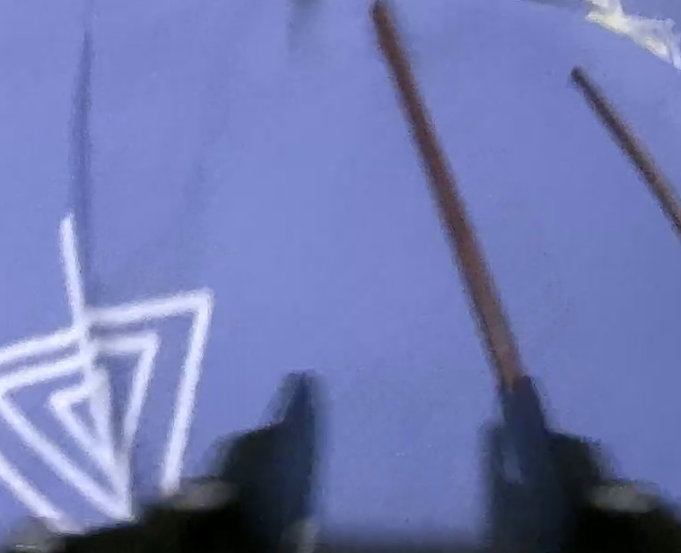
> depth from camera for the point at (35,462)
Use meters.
The point at (35,462) sits about 0.114 m away.
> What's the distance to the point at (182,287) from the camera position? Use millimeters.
The camera is 144 mm from the point at (182,287).
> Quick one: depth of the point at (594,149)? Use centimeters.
Maybe 20.4 cm.
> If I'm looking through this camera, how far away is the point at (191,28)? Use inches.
Close to 7.6 in.
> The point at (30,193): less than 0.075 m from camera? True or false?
False.
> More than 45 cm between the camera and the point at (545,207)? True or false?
False.
